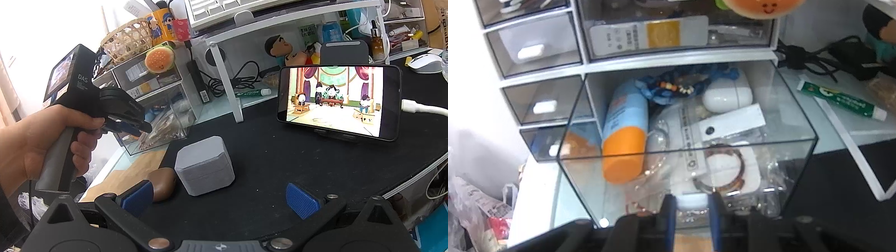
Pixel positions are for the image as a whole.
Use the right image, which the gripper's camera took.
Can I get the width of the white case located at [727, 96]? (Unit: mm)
Maybe 40 mm.
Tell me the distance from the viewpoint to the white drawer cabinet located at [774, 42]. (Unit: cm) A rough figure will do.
Close to 20 cm.
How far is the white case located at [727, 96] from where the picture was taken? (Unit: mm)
Its depth is about 218 mm.
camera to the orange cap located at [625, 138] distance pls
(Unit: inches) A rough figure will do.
Close to 8 in.
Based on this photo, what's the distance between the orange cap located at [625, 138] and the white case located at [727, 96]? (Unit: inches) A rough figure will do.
It comes to 3 in.
